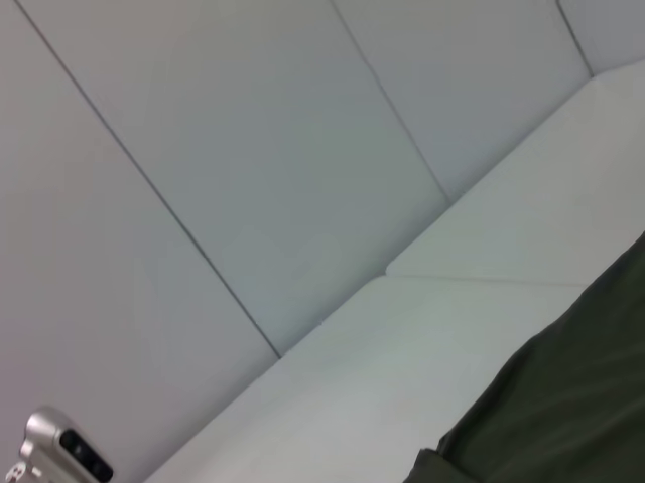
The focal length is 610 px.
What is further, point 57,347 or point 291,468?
point 57,347

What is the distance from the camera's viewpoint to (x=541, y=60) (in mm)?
1077

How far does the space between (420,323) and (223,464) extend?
28.2 centimetres

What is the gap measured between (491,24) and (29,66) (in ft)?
2.330

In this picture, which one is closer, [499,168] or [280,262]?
[280,262]

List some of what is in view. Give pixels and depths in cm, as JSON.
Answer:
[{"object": "shirt", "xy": [565, 404], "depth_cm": 46.9}]

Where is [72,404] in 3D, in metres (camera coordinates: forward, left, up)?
(0.788, 0.327, -0.205)

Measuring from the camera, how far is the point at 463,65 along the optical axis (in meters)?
1.012

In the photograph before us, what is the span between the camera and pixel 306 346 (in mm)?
863

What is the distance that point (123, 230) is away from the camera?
0.808 metres

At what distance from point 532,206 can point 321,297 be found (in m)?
0.330

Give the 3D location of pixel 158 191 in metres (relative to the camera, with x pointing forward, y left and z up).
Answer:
(0.826, 0.228, 0.070)

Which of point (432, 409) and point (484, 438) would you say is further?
point (432, 409)

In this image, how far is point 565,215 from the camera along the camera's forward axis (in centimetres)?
73.6

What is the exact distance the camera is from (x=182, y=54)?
829mm

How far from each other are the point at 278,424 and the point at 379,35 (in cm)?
59.5

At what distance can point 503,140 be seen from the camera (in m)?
1.055

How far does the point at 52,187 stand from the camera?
77.2 cm
